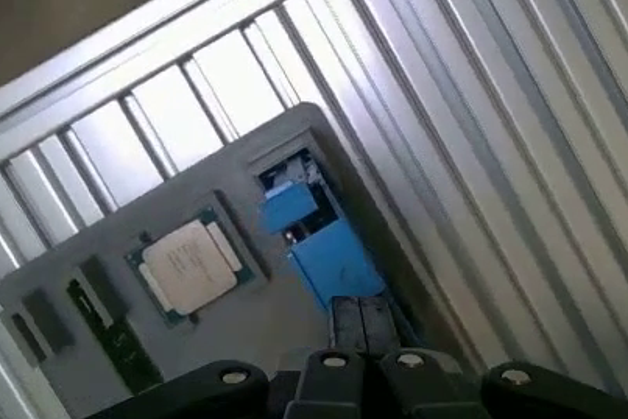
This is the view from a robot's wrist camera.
- I'd like to know the width of the small square chip. (in m)
- 0.049 meters
